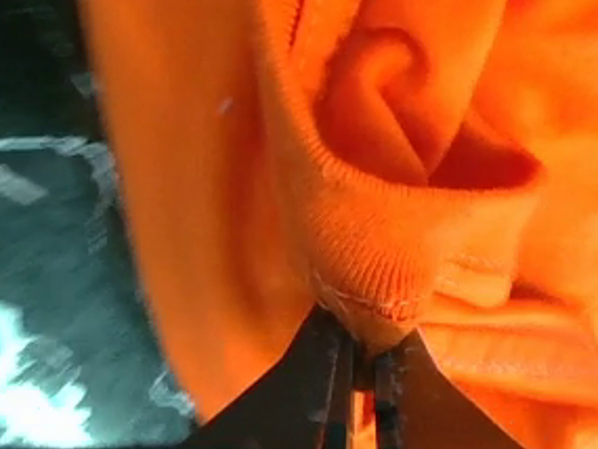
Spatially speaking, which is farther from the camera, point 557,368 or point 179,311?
point 557,368

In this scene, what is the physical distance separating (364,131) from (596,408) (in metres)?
0.122

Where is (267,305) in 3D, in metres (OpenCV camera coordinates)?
(-0.006, 0.017, 0.172)

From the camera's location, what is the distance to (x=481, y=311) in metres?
0.181

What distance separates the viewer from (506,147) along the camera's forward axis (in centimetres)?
16.4

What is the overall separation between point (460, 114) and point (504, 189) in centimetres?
1.7

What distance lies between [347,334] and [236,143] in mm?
52

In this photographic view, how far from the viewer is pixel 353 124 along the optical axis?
5.71 inches

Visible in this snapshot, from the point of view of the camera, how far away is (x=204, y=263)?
0.565ft

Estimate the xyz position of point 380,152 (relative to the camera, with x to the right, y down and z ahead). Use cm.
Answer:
(1.5, -1.3, 14.3)

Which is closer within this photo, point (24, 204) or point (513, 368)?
point (24, 204)

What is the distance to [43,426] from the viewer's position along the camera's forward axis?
7.69 inches

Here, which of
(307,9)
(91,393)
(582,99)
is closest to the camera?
(307,9)

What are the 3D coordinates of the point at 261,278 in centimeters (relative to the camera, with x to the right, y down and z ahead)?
(-0.7, 1.1, 17.0)

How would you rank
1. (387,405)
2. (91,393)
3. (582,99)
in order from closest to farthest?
1. (387,405)
2. (582,99)
3. (91,393)

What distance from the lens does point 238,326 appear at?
17.8cm

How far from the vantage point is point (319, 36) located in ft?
0.484

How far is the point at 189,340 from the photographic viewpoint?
0.185 meters

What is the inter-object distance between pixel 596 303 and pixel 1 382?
0.143m

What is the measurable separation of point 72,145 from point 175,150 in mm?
20

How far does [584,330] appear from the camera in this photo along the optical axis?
0.206 m

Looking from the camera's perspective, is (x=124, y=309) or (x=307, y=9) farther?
(x=124, y=309)

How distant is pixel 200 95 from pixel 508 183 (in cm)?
6.2
